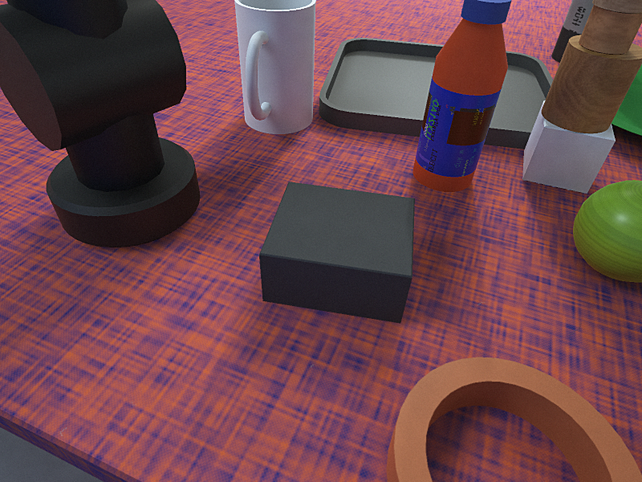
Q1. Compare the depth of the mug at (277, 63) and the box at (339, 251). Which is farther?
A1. the mug

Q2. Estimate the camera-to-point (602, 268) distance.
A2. around 287 mm

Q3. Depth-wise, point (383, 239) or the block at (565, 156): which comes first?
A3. point (383, 239)

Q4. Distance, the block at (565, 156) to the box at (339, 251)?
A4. around 229 mm

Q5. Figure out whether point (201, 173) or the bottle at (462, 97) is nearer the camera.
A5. the bottle at (462, 97)

